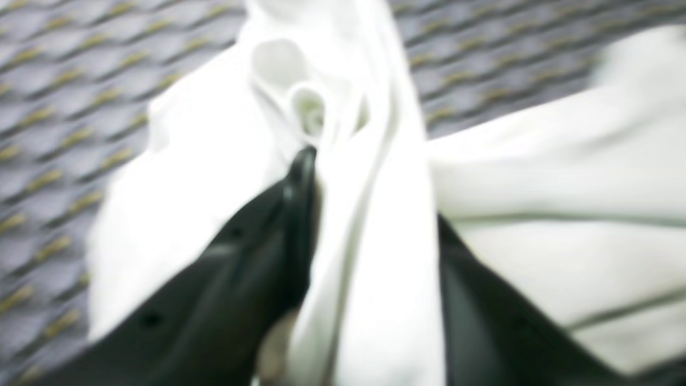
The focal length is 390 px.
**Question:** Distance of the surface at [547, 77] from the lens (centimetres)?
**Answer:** approx. 23.7 centimetres

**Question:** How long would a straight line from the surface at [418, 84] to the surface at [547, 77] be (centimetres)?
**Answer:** approx. 7.9 centimetres

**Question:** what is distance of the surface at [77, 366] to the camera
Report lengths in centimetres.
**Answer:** approx. 5.1 centimetres

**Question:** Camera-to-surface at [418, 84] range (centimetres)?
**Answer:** approx. 23.1 centimetres

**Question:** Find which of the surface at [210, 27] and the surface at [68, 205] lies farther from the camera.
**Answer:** the surface at [210, 27]

